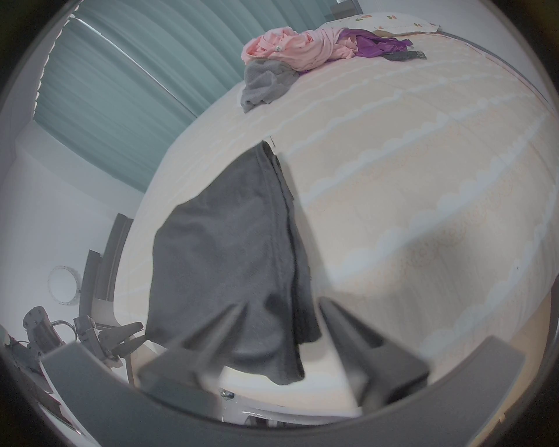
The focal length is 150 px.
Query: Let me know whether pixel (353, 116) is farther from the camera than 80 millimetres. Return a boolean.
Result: True
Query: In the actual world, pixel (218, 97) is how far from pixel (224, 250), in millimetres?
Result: Approx. 1601 millimetres
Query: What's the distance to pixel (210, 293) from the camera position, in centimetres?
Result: Approx. 16.4 centimetres
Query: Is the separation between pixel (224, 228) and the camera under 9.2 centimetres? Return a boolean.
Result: False
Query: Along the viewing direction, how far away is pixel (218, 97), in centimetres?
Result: Approx. 109.7 centimetres
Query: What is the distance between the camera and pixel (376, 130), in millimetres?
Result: Approx. 131 millimetres
